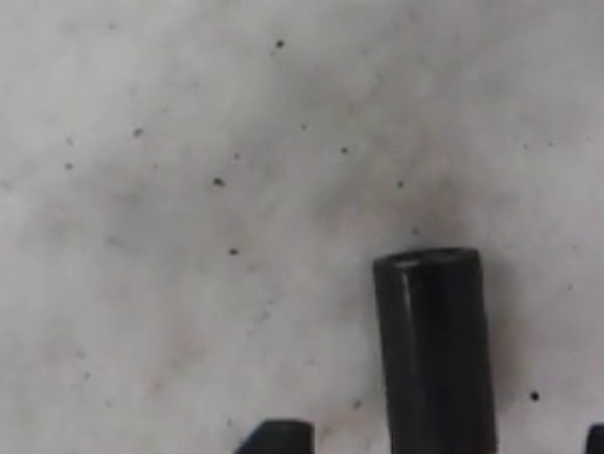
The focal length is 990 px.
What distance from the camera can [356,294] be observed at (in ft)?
0.565

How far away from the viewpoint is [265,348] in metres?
0.174

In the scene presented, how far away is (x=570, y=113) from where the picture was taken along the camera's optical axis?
16.8 cm

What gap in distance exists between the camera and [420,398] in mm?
157

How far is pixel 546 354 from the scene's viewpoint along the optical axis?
0.172 meters

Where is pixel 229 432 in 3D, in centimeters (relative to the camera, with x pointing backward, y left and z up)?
(-17.5, 1.2, -3.5)

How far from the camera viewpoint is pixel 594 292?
0.170 m

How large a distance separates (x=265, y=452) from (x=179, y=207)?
74mm

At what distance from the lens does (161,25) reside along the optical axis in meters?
0.170

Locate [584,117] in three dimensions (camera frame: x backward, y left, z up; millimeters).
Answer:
(-168, -49, 19)

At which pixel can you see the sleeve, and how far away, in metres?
(436,362), 0.157 metres

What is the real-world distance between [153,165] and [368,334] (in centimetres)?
4.6

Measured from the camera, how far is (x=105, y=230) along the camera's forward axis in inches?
6.82

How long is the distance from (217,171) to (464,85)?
4.5 centimetres
